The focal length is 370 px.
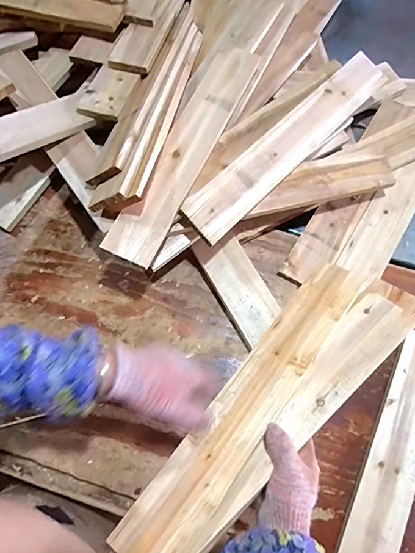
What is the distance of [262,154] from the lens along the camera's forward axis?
627 millimetres

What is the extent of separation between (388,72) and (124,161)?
0.60 m

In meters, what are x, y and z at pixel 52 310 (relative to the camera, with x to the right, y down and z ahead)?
(-0.269, 0.060, 0.643)

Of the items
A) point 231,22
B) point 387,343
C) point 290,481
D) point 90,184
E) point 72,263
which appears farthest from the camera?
point 231,22

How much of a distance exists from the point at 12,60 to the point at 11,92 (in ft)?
0.39

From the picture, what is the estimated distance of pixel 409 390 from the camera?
0.60 m

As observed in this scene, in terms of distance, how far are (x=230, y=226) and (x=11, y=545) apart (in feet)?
1.55

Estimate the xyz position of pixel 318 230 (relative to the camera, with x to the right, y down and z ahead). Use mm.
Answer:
(203, -84, 675)

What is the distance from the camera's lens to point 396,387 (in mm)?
597

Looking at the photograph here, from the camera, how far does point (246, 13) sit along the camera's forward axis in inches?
30.05

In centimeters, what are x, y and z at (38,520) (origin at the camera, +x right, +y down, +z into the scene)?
(-13.3, 19.1, 29.0)

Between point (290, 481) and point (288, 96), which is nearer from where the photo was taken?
point (290, 481)

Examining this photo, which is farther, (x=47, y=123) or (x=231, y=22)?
(x=231, y=22)

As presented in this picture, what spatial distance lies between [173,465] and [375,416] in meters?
0.34

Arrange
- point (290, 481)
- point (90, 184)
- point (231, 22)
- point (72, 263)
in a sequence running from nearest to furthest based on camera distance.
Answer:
point (290, 481), point (90, 184), point (72, 263), point (231, 22)

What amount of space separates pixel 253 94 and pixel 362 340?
497 mm

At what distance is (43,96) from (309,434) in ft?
2.31

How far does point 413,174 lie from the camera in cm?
70.2

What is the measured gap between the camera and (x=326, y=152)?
701 millimetres

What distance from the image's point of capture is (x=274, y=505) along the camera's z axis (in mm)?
418

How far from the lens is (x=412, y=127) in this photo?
0.70 m

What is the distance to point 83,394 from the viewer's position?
0.39 m

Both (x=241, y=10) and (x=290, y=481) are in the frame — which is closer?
(x=290, y=481)
